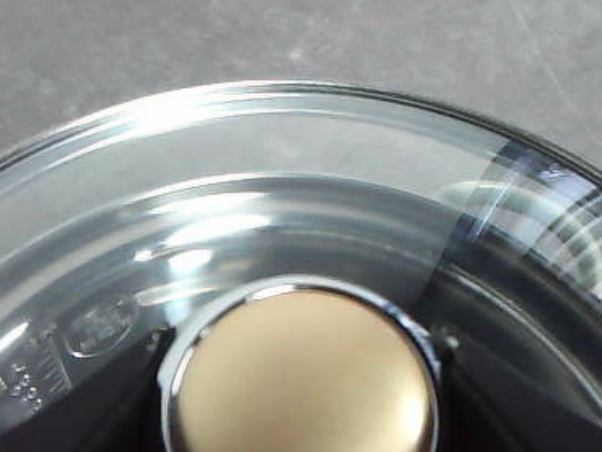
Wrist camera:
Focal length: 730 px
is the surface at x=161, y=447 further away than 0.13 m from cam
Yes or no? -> No.
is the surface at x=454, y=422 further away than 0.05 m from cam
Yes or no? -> Yes.
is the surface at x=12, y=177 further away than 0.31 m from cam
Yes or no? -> No.
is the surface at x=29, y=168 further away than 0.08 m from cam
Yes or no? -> Yes.
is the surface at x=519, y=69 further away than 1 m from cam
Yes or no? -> No.
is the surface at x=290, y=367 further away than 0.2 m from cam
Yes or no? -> No.
